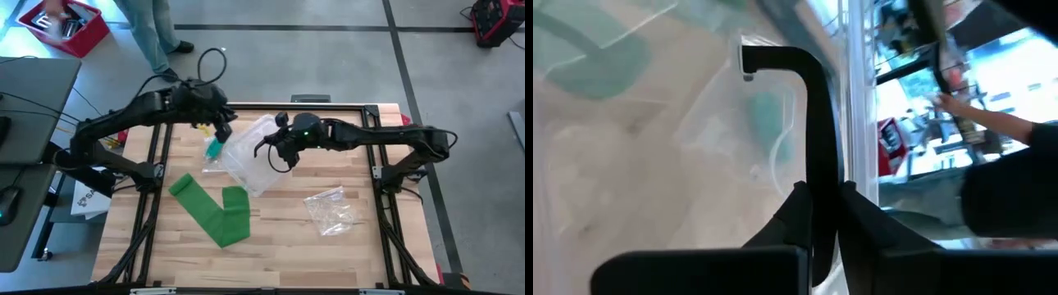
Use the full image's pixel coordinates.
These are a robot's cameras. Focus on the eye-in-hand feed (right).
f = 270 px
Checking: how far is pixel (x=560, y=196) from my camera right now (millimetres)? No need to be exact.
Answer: The depth is 218 mm.
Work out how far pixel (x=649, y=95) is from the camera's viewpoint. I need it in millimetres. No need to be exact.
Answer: That's 294 mm.
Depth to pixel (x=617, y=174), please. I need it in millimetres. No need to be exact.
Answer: It's roughly 253 mm from the lens.
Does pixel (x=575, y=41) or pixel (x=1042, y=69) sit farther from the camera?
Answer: That would be pixel (x=1042, y=69).
